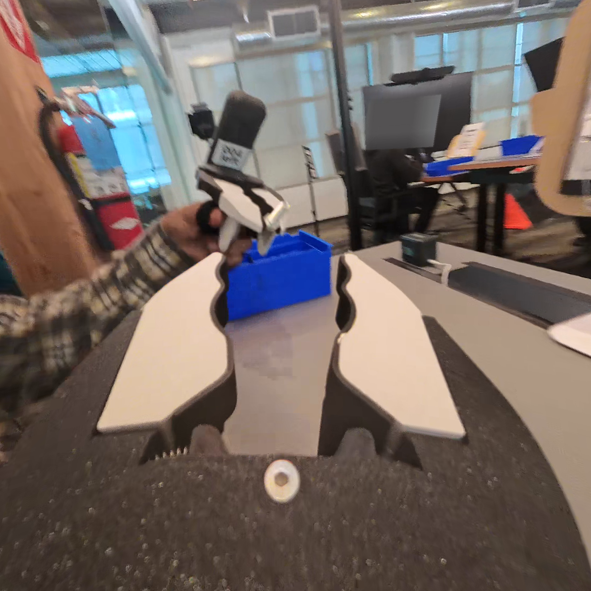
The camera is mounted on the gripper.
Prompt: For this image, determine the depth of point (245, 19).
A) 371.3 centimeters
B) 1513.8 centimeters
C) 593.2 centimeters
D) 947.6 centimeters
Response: A

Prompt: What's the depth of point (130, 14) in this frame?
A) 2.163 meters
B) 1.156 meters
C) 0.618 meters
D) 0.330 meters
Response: A

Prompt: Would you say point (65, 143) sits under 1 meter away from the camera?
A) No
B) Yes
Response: B

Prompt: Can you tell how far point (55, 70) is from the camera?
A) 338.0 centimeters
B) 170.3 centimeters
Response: A

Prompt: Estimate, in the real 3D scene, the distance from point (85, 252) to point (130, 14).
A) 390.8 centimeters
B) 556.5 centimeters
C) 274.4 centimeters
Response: C

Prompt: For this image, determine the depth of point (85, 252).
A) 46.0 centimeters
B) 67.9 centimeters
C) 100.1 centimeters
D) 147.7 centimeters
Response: B

